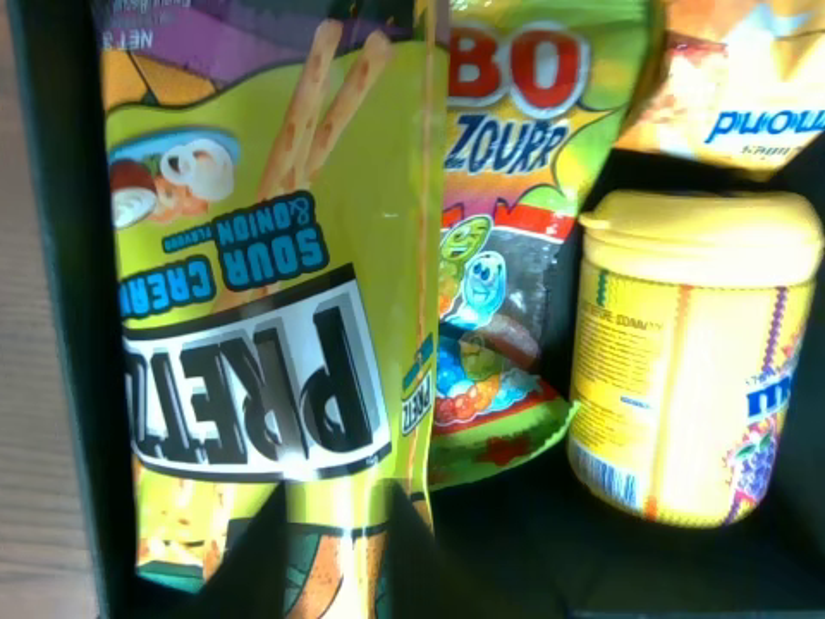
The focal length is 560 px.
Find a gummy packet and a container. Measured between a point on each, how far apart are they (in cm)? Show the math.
Gummy packet: at (549, 54), depth: about 13.9 cm
Container: at (702, 260), depth: about 13.7 cm
Difference across the image: about 6.4 cm
Depth difference = 13.9 - 13.7 = 0.2 cm
Total distance = sqrt(difference across the image^2 + depth difference^2) = sqrt(6.4^2 + 0.2^2) = 6.4 cm
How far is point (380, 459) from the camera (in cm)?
12.1
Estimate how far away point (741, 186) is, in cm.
15.5
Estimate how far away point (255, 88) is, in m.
0.116
